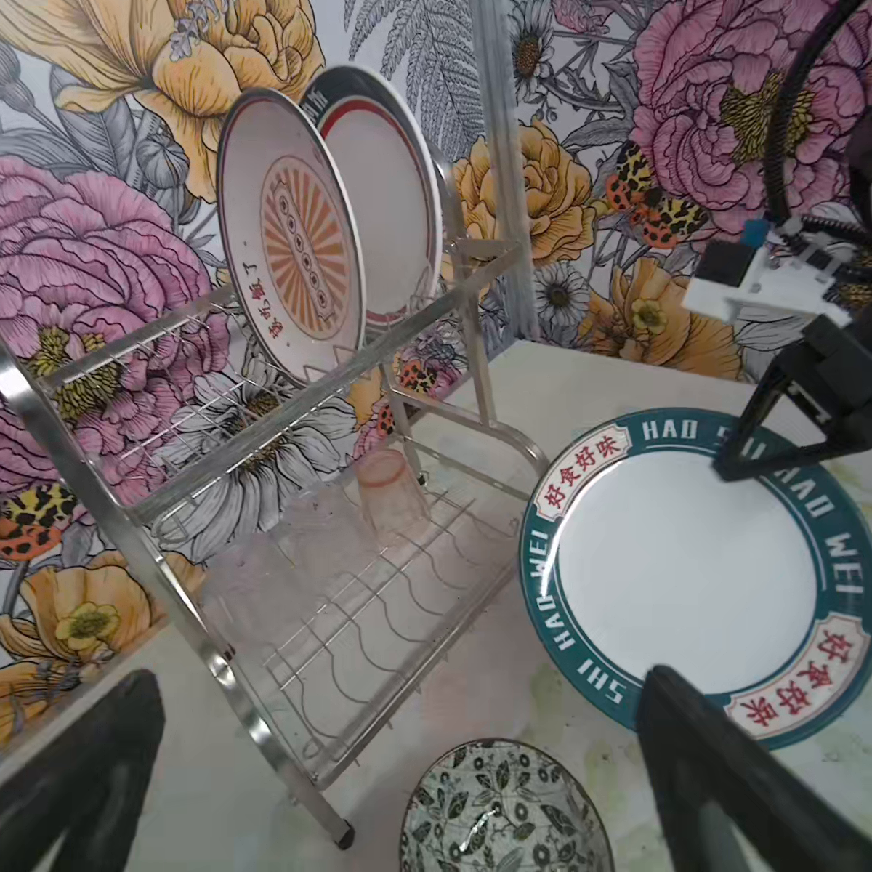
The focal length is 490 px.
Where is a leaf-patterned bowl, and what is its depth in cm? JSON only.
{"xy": [500, 809], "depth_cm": 32.5}
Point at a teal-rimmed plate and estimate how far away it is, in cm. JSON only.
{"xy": [718, 579], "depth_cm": 31.7}
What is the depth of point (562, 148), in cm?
77.8
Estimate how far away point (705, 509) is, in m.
0.336
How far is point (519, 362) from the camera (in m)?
0.882
